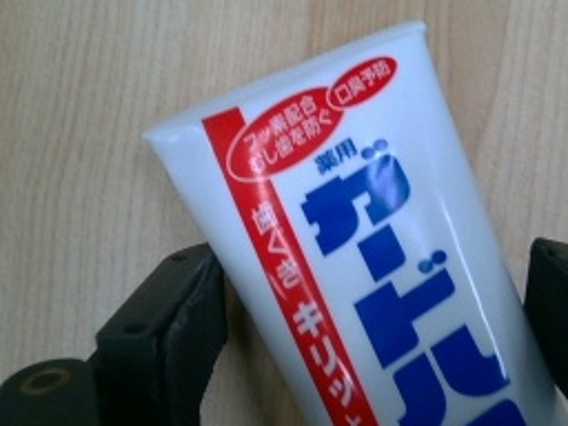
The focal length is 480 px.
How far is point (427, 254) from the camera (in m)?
0.08
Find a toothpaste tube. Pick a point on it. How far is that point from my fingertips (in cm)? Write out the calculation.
Where the fingertips would meet: pixel (372, 265), depth ≈ 11.2 cm
Toothpaste tube: pixel (316, 165), depth ≈ 8.6 cm
Ahead = object depth - fingertip depth = 8.6 - 11.2 = -2.6 cm
Right of the fingertips ≈ -1.2 cm
Down from the fingertips ≈ -1.9 cm
Straight-line distance = √(ahead² + right² + down²) = √((-2.6)² + (-1.2)² + (-1.9)²) = 3.4 cm
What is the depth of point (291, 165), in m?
0.09
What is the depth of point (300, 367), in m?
0.09
